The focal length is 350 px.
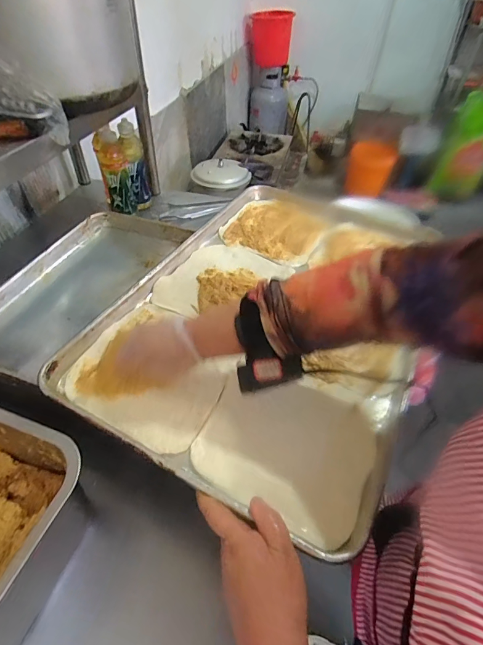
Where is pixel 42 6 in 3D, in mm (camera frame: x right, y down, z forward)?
(-308, -488, 548)

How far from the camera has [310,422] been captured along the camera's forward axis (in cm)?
41.6

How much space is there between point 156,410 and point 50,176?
0.93 meters

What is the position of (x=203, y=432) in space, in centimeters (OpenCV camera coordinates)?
(-4.2, 12.3, 39.7)

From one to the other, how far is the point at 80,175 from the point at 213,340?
3.219ft

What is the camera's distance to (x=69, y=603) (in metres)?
0.42

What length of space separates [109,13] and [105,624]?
3.031ft

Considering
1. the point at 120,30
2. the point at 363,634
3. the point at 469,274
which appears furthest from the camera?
the point at 120,30

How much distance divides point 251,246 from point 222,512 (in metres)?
0.46

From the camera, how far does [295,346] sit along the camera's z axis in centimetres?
36.8

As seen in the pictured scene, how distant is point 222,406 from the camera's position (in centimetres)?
42.4

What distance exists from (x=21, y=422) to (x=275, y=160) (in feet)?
7.99

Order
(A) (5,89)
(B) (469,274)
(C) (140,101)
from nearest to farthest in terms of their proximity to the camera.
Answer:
(B) (469,274)
(A) (5,89)
(C) (140,101)

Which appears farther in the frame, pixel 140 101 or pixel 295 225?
pixel 140 101

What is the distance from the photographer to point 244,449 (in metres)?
0.39

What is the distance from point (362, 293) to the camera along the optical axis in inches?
12.80

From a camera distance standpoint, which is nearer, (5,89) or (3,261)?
(5,89)

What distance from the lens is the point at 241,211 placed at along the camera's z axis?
742 millimetres

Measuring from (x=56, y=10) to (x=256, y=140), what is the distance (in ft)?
7.17

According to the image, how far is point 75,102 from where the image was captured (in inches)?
25.49

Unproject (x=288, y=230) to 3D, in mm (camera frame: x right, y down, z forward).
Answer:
(93, -182, 706)

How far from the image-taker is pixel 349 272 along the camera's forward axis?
33.2 centimetres
